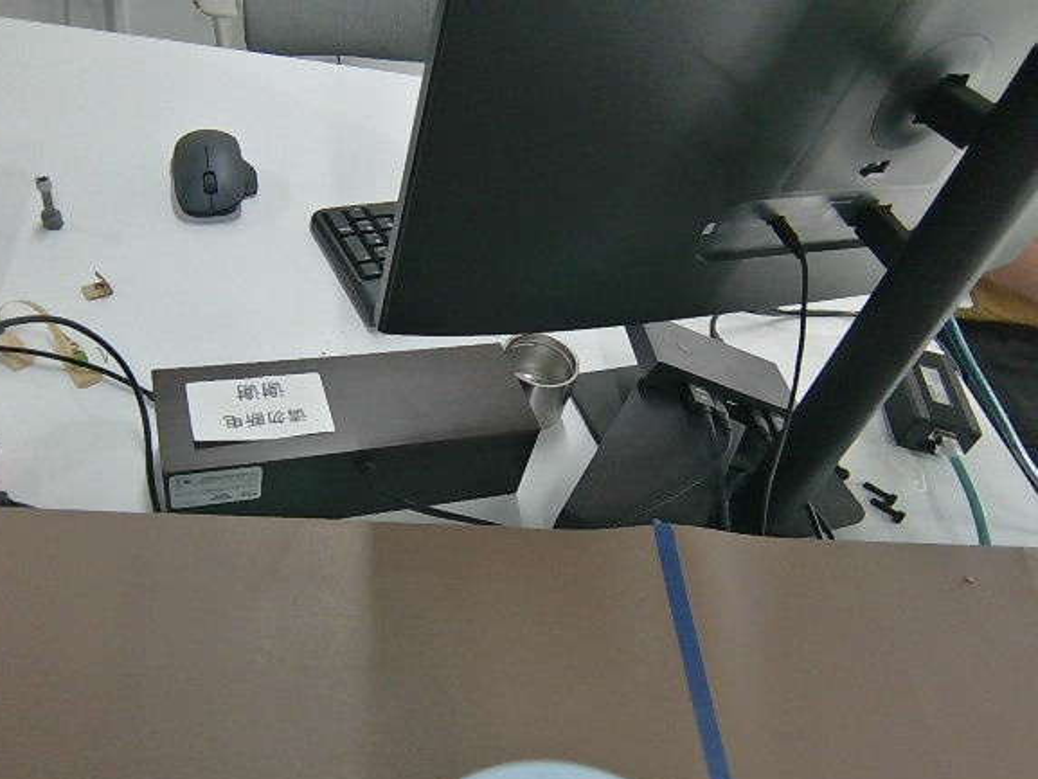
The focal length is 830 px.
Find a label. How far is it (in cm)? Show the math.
Position in the image: (236, 484)
Endpoints: (168, 493), (261, 482)
Size in the image = √((261 - 168)² + (493 - 482)²) = 94 px
True size ≈ 5.1 cm
Distance = focal length × true size / size in the image = 830 × 5.1 / 94 = 45.0 cm
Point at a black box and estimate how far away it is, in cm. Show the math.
Position in the image: (436, 427)
Endpoints: (160, 450), (535, 421)
Size in the image = √((535 - 160)² + (450 - 421)²) = 376 px
True size ≈ 22.3 cm
Distance = focal length × true size / size in the image = 830 × 22.3 / 376 = 49.2 cm
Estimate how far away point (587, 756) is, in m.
0.353
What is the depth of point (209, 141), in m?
0.716
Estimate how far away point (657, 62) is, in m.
0.359
